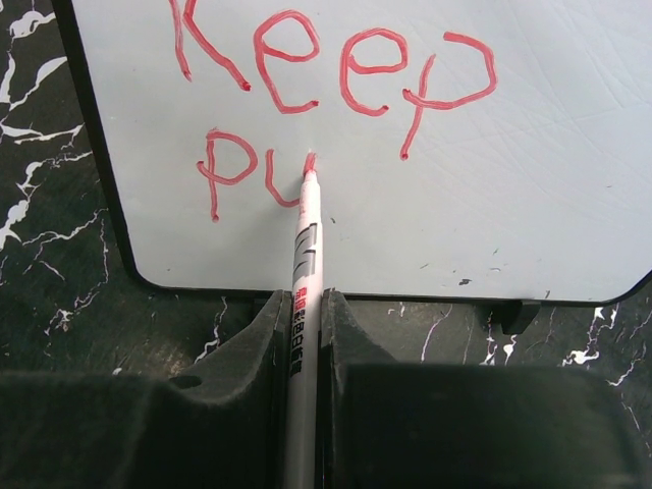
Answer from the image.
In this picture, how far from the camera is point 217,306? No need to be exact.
26 cm
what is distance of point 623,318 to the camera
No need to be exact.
31 cm
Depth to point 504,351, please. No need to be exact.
29 cm
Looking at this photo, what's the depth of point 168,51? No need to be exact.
15 cm
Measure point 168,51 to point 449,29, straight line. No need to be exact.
9 cm
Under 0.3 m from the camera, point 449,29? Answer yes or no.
yes
